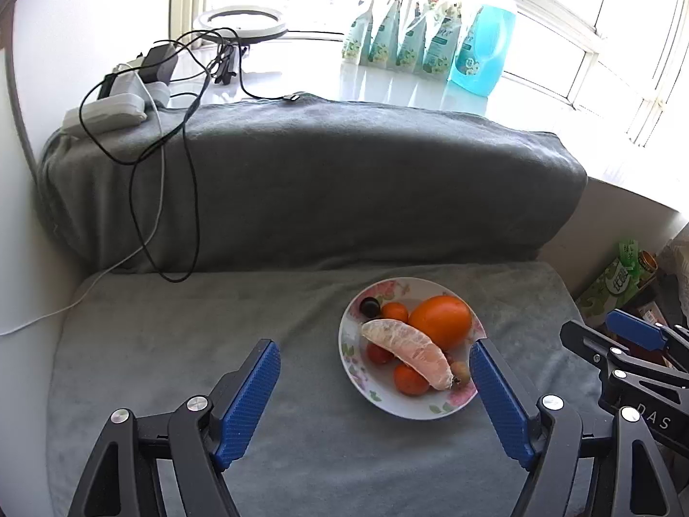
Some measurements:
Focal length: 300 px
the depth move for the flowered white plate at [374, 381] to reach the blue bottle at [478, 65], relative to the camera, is farther
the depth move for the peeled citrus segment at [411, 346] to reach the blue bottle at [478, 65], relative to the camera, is farther
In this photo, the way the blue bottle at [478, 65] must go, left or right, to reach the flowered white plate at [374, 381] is left.
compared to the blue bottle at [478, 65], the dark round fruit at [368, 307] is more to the left in this shot.
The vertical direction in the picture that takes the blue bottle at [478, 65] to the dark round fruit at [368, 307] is down.
